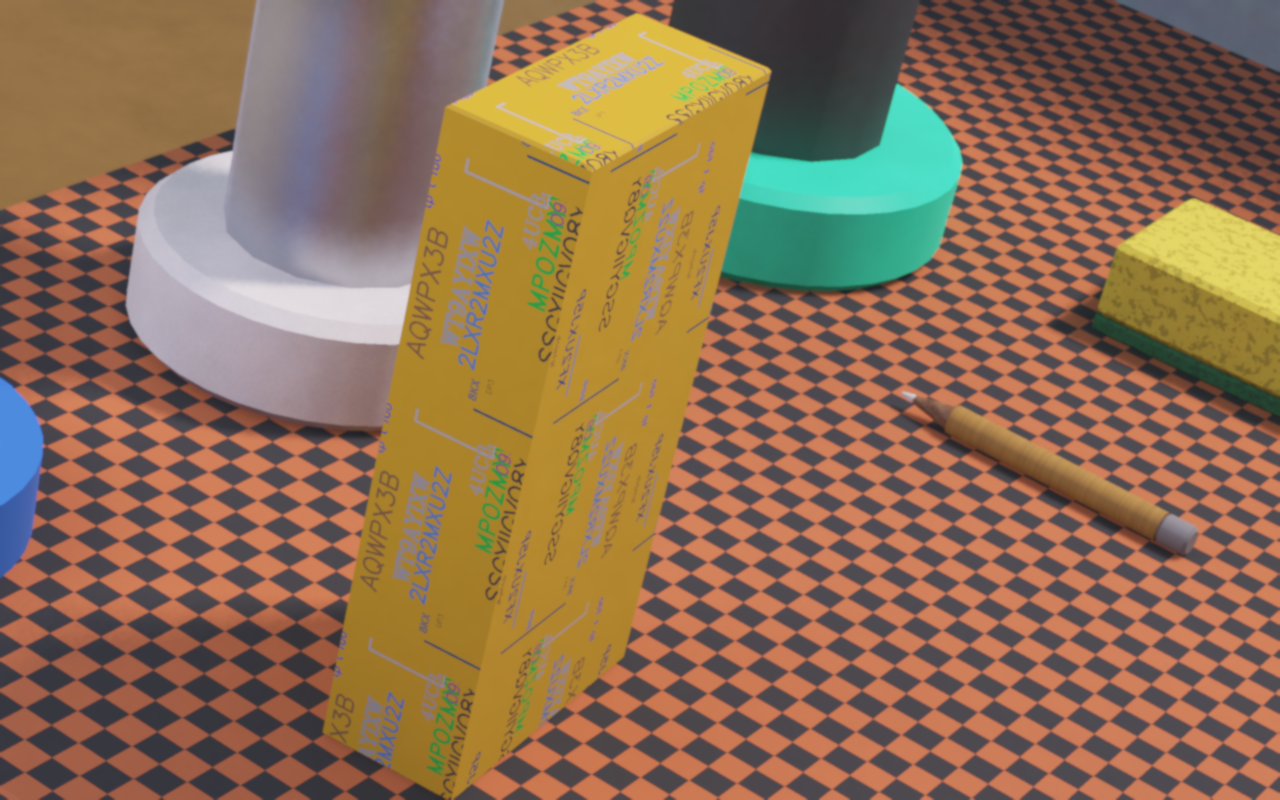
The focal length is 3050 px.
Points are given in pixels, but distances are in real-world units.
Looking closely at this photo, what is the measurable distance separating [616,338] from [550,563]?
5.9cm

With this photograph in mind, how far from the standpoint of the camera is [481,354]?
26.58 inches

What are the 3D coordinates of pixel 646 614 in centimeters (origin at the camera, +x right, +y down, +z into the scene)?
(0.2, 5.7, 81.5)

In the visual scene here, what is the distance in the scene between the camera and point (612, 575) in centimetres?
76.0

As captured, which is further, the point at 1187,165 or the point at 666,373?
the point at 1187,165

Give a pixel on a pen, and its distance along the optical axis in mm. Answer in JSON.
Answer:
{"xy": [1061, 475], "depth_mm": 915}

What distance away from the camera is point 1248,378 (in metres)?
0.996

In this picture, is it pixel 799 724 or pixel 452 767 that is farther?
pixel 799 724

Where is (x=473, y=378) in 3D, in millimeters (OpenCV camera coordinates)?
(-37, -5, 679)

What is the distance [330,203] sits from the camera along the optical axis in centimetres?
85.1

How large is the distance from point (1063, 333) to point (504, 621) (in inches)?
14.20

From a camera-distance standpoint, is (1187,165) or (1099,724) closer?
(1099,724)

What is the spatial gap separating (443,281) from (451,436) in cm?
3.7

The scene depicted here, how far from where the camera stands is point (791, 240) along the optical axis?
3.238 ft

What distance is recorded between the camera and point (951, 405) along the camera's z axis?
937 mm

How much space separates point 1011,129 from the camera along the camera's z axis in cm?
115.9

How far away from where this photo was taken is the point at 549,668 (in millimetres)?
748

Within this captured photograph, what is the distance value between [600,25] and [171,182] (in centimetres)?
30.3
